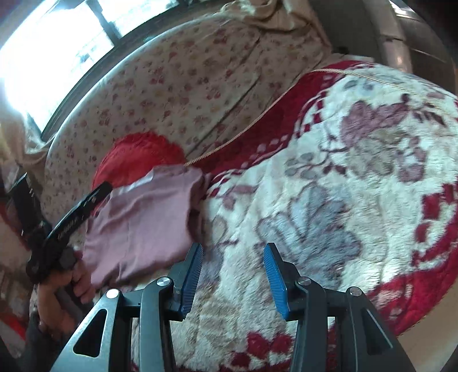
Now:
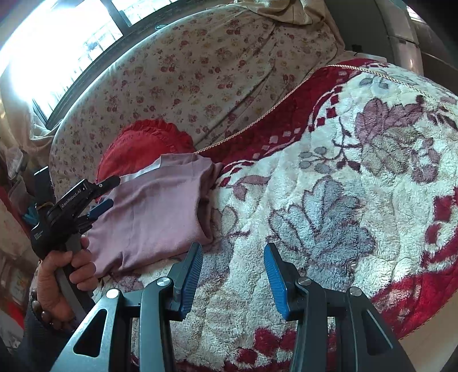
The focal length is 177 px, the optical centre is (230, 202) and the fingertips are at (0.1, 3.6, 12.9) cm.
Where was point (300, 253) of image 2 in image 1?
[287, 259]
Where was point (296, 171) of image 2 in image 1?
[282, 179]
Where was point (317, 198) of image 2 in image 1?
[302, 205]
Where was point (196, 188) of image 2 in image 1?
[187, 199]
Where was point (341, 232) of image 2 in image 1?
[326, 237]
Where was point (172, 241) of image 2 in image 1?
[166, 251]
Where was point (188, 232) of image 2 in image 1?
[181, 242]
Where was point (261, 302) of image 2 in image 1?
[250, 308]
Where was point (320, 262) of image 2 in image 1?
[307, 267]
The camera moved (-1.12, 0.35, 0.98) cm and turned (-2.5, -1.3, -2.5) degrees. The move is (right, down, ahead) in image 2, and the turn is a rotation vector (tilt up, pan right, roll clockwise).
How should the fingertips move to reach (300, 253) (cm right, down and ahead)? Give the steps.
Match in image 1: (287, 259)
Lens distortion: too large to triangulate
Depth by eye ≈ 19.1 cm
Right of the camera ≈ 8.2 cm
Down from the camera ≈ 6.0 cm
From the fingertips = (right, down, depth) − fingertips = (8.2, 6.0, 19.1) − (0.1, 3.6, 12.9) = (8.1, 2.4, 6.2) cm
Would closing now pinch that exact spot? no
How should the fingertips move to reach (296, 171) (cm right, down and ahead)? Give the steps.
Match in image 1: (282, 179)
Lens distortion: small
Corrected for the turn = (282, 179) rotated by (2.5, 1.3, 2.5) degrees = (288, 173)
Disparity in x = 288 − 296 = -8 px, too small to triangulate
Depth by eye ≈ 26.6 cm
Right of the camera ≈ 10.5 cm
Down from the camera ≈ -5.0 cm
From the fingertips = (right, down, depth) − fingertips = (10.5, -5.0, 26.6) − (0.1, 3.6, 12.9) = (10.4, -8.6, 13.7) cm
Would closing now pinch that exact spot? no
